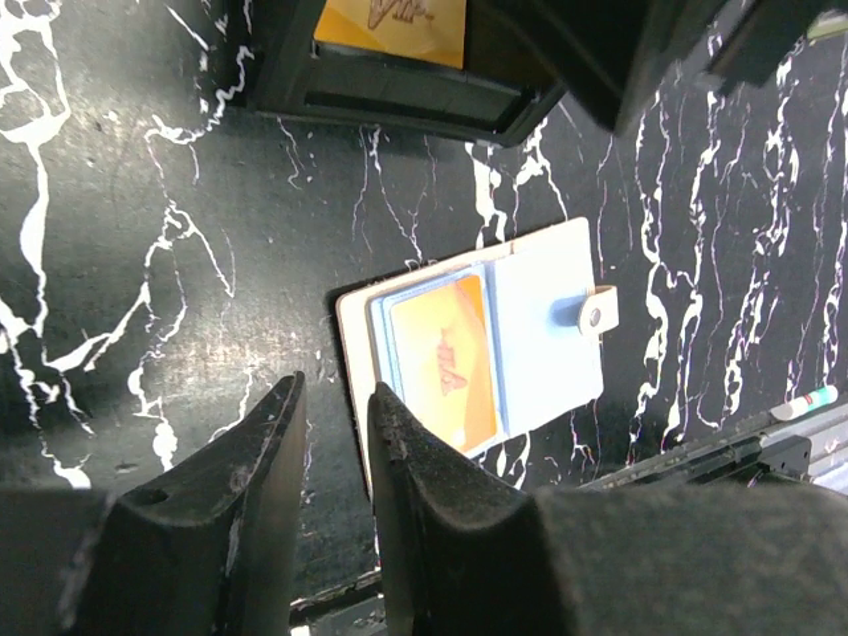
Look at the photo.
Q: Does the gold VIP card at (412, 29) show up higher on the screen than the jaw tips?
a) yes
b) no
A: a
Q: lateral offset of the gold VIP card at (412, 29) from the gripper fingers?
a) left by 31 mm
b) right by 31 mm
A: b
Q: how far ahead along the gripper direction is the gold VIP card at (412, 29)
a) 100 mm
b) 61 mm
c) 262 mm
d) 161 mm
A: d
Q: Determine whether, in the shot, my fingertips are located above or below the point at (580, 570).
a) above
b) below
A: a
